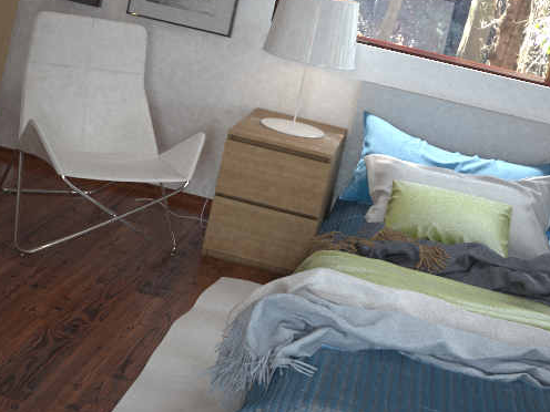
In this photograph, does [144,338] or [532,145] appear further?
[532,145]

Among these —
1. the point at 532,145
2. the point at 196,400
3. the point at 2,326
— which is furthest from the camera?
the point at 532,145

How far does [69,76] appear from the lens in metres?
4.08

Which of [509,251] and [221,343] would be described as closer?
[221,343]

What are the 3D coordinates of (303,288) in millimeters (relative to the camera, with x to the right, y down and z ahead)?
(82, 223, 2867)

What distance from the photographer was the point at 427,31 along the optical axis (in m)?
4.44

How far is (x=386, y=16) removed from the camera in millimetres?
4453

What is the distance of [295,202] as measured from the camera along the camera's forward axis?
3.93m

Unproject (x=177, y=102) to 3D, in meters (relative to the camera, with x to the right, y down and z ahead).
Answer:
(-0.45, -0.48, 4.57)

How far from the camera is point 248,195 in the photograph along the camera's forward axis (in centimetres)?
396

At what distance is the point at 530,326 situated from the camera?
2850 mm

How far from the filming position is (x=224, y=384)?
277 centimetres

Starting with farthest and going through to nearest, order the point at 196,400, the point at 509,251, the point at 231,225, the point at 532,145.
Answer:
the point at 532,145, the point at 231,225, the point at 509,251, the point at 196,400

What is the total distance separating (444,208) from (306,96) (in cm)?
107

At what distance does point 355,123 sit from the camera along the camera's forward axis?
4.42m

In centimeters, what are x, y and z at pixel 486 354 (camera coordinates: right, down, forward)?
(56, 38, 269)

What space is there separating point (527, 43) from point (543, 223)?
0.92 meters

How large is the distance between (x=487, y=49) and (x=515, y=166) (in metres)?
0.60

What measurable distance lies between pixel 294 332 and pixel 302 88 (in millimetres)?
1712

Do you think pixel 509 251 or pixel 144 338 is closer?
pixel 144 338

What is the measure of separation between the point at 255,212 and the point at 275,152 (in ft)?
0.82

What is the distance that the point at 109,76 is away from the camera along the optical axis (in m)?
4.17

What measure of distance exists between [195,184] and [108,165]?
2.39 feet
